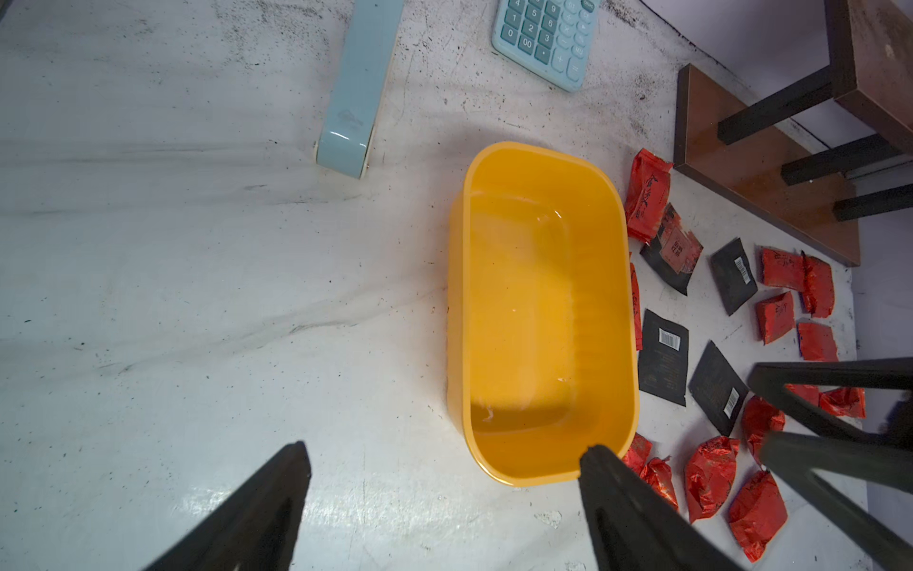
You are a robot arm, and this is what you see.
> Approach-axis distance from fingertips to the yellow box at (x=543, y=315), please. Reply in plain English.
Along the tool axis, the yellow box sits beyond the tool tip by 21.2 cm.
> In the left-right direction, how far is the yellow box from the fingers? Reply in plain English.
The lateral offset of the yellow box from the gripper fingertips is 9.6 cm right.
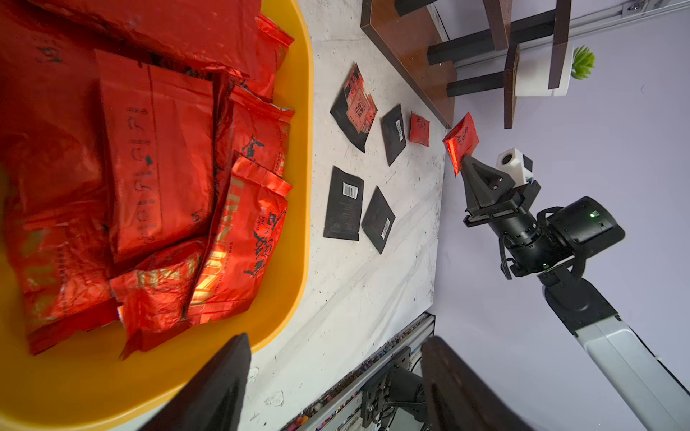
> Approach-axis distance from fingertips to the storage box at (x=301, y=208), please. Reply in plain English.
Along the tool axis, the storage box at (x=301, y=208) sits beyond the tool tip by 11.6 cm.
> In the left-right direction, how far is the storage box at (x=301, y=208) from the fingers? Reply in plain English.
The lateral offset of the storage box at (x=301, y=208) from the gripper fingertips is 3.1 cm left.
